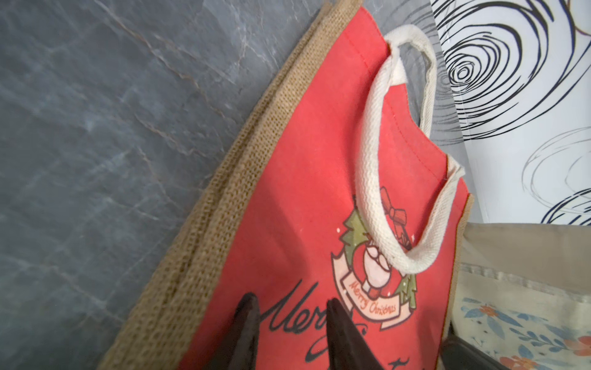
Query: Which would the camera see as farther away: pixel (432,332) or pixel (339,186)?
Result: pixel (432,332)
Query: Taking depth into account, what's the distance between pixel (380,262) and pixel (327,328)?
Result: 3.1 inches
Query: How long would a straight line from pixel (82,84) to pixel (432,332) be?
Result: 11.0 inches
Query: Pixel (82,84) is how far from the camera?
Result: 2.7 inches
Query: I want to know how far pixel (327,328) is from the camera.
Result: 3.5 inches
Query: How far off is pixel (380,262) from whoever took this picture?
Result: 5.9 inches
